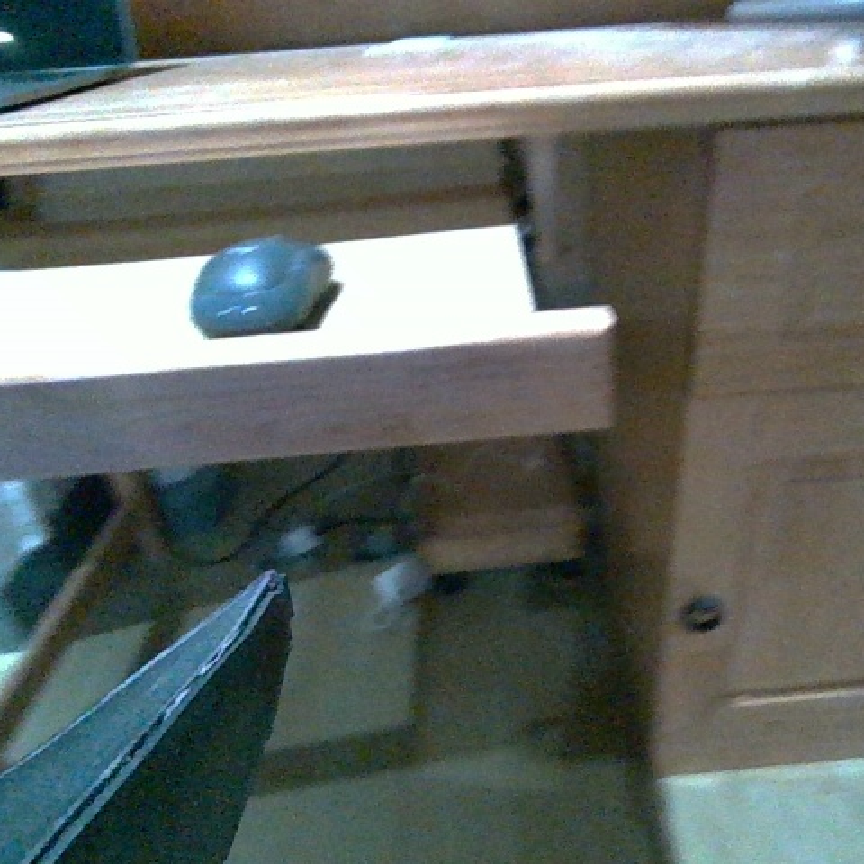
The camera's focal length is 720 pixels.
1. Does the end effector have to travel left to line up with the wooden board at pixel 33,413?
yep
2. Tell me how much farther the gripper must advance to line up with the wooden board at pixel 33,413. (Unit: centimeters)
It's 16.3 cm.
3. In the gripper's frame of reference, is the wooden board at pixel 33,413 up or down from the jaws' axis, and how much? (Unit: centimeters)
You'd move 5.7 cm down.
